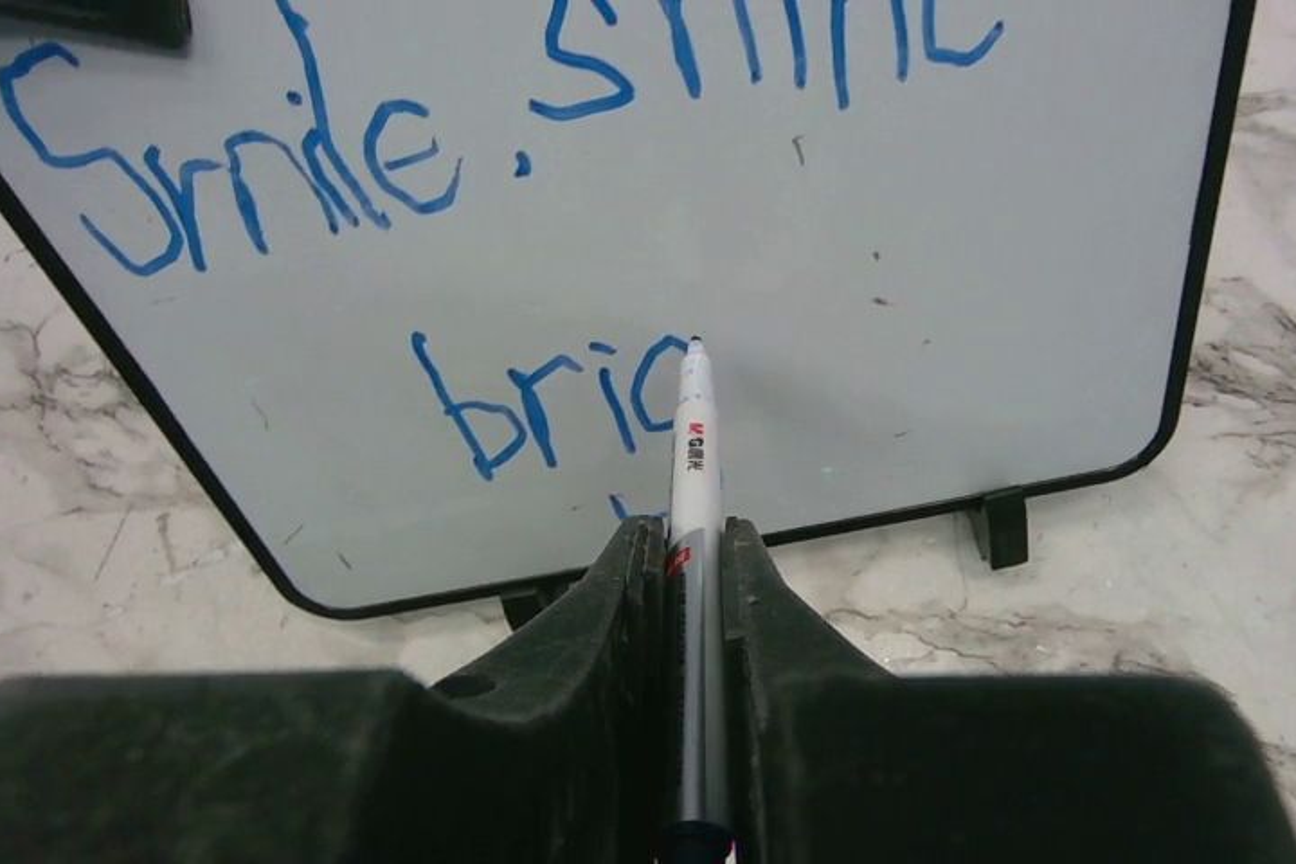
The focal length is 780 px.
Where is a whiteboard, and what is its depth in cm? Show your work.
Position in the image: (393, 220)
Edges: (74, 307), (1194, 307)
Apparent size = 1194 - 74 = 1120 px
Physical size ≈ 30.3 cm
Depth = focal length * physical size / apparent size = 780 * 30.3 / 1120 = 21.1 cm
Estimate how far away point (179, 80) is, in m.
0.17
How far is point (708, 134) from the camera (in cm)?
18.6
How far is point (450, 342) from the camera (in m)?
0.21
